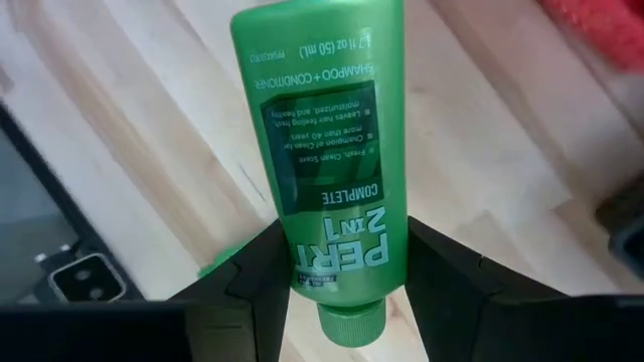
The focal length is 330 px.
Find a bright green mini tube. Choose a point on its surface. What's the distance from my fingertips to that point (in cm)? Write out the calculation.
Where the fingertips would meet: at (352, 235), depth: about 10.9 cm
Bright green mini tube: at (322, 150), depth: about 7.5 cm
Ahead = object depth - fingertip depth = 7.5 - 10.9 = -3.4 cm
Right of the fingertips: about -1.0 cm
Down from the fingertips: about -2.5 cm
Distance = sqrt(ahead^2 + right^2 + down^2) = sqrt((-3.4)^2 + (-1.0)^2 + (-2.5)^2) = 4.3 cm
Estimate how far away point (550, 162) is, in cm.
19.5
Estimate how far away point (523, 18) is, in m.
0.187
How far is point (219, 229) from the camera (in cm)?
25.8
